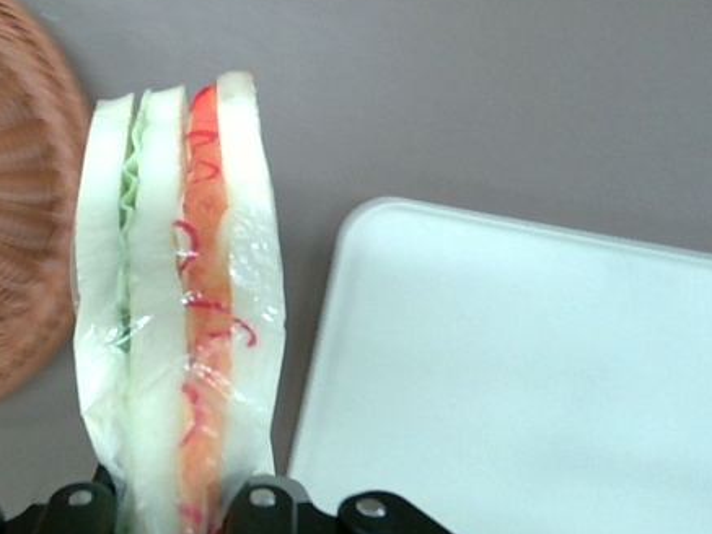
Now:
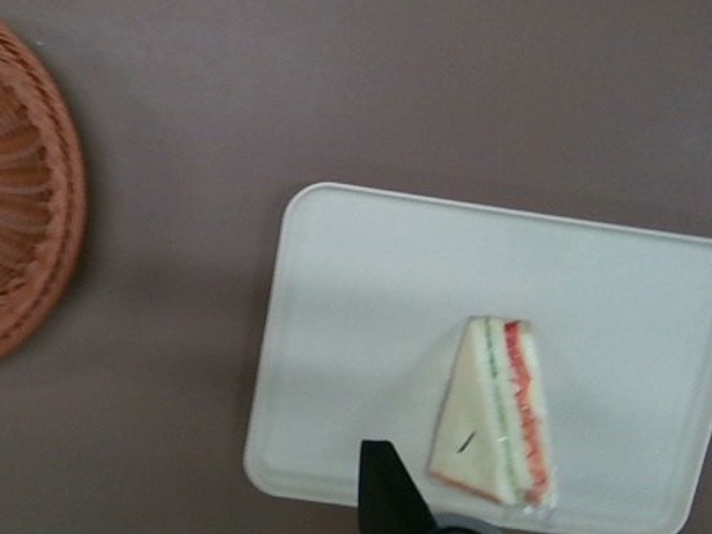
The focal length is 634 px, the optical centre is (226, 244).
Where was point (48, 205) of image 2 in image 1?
[55, 216]
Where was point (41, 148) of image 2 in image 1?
[48, 148]
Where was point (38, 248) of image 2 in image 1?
[43, 268]
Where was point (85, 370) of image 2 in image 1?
hidden
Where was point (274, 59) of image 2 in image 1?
[336, 47]
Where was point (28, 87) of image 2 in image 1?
[34, 72]
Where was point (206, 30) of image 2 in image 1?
[254, 8]
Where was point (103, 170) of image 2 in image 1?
hidden
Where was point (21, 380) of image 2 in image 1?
[19, 419]
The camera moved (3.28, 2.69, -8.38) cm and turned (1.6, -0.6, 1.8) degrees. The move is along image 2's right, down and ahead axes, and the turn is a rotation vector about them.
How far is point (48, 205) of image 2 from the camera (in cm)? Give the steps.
In image 1: (55, 216)
Lens distortion: small
Corrected for the turn = (55, 216) rotated by (-1.6, 0.6, -1.8) degrees = (62, 239)
Parallax in y = 239 - 205 = 34 px
Pixels from centre = 239 - 244 = -5 px
Depth = (focal length * move down - pixels from centre * move ahead) / parallax = (634 * 2.69 - (-5) * (-8.38)) / 34 = (1705.46 - 41.9) / 34 = 1663.56 / 34 = 48.9 cm
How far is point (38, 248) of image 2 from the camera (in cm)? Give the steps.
In image 1: (43, 268)
Lens distortion: small
Corrected for the turn = (43, 268) rotated by (-1.6, 0.6, -1.8) degrees = (51, 291)
Parallax in y = 291 - 248 = 43 px
Pixels from centre = 291 - 244 = 47 px
Depth = (focal length * move down - pixels from centre * move ahead) / parallax = (634 * 2.69 - 47 * (-8.38)) / 43 = (1705.46 - (-393.86)) / 43 = 2099.32 / 43 = 48.8 cm
